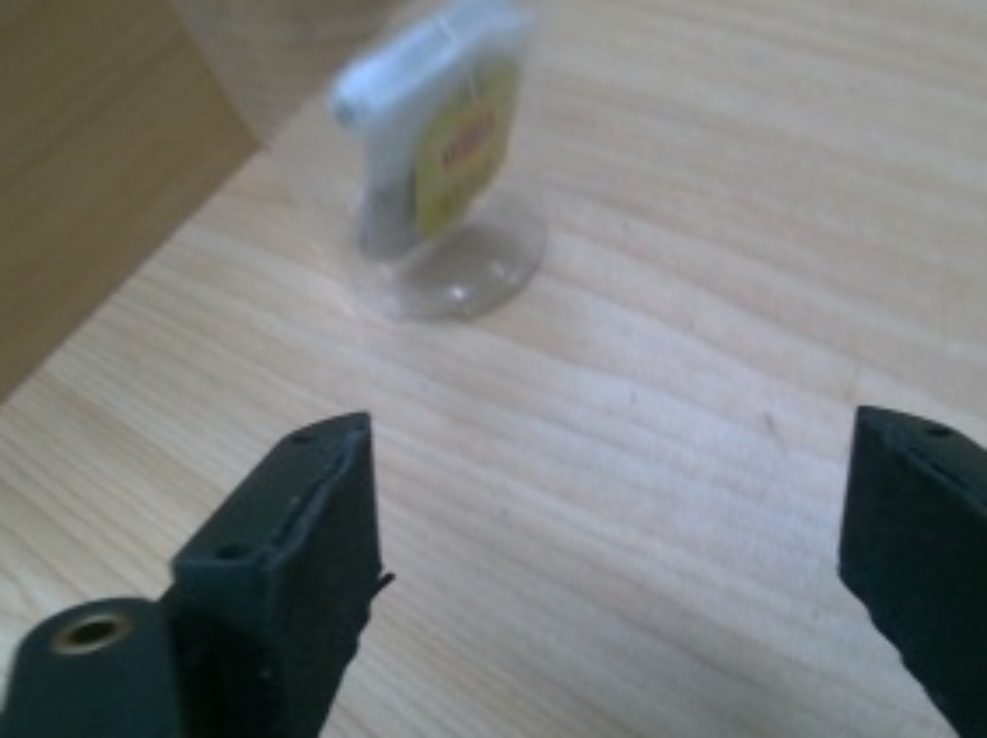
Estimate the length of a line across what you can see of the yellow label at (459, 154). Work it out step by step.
Real size ≈ 3.5 cm
Endpoints: (417, 229), (511, 65)
Apparent size = √((511 − 417)² + (229 − 65)²) = 189 px
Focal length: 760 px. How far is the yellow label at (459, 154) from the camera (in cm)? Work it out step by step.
Distance = focal length × real size ÷ apparent size = 760 × 3.5 ÷ 189 = 14.1 cm
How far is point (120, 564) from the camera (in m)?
0.146
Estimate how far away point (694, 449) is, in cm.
14.8
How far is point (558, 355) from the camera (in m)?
0.162
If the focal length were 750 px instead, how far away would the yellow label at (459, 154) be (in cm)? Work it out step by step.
Distance = focal length × real size ÷ apparent size = 750 × 3.5 ÷ 189 = 13.9 cm
